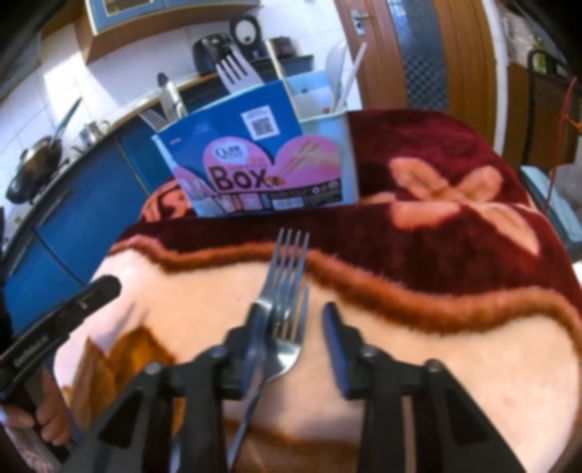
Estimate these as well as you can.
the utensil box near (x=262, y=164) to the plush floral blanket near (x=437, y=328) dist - 15.9 cm
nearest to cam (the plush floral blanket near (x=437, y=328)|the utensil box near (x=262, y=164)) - the plush floral blanket
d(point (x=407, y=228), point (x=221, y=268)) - 14.4 cm
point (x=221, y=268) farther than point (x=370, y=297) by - 4.9 cm
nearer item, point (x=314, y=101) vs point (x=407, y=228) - point (x=407, y=228)
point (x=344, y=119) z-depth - 14.2 cm
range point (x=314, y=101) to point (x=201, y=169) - 12.2 cm
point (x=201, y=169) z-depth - 17.5 cm
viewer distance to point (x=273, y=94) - 11.4 cm
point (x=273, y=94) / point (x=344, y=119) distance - 5.9 cm
